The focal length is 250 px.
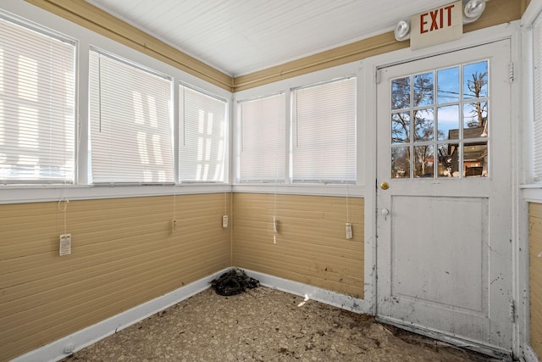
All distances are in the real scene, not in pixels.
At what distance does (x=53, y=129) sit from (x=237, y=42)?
1835 mm

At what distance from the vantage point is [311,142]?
2.90 metres

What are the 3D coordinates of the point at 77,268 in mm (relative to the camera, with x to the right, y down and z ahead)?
(-1533, 691, 2012)

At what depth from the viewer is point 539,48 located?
172 centimetres

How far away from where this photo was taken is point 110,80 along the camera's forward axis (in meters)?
2.22

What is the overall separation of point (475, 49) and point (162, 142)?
2915 millimetres

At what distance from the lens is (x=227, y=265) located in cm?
344

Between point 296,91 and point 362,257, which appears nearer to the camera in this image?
point 362,257

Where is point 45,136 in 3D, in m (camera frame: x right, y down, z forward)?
(-1.66, -0.33, 1.87)

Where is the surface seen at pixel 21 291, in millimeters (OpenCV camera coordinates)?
(-1714, 756, 1745)

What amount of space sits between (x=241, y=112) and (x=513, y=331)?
3.42 metres

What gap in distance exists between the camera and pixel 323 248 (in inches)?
110

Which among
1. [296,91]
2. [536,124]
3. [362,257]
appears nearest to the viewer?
[536,124]

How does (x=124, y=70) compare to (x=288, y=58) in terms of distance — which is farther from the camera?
(x=288, y=58)

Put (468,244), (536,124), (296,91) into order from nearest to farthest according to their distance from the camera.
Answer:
(536,124), (468,244), (296,91)

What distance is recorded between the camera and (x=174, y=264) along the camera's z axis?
2740 millimetres

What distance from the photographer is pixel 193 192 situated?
2.95 m

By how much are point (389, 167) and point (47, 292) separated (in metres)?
2.97

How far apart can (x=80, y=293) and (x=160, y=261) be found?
0.70m

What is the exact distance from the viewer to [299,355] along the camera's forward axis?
1948mm

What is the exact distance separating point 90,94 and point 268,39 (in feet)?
5.67

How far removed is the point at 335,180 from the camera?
8.97 ft

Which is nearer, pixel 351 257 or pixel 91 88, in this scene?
pixel 91 88
